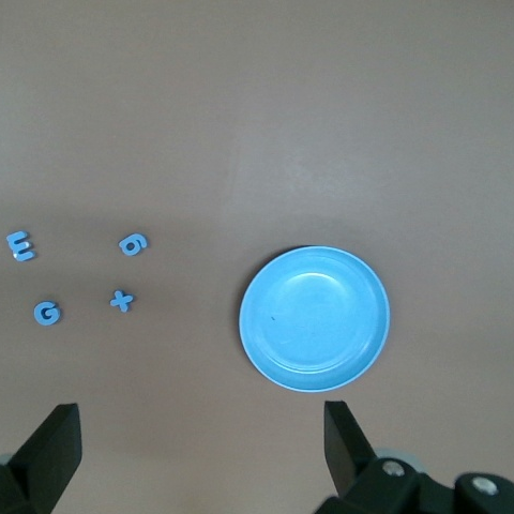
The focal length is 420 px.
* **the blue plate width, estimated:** 19.6 cm
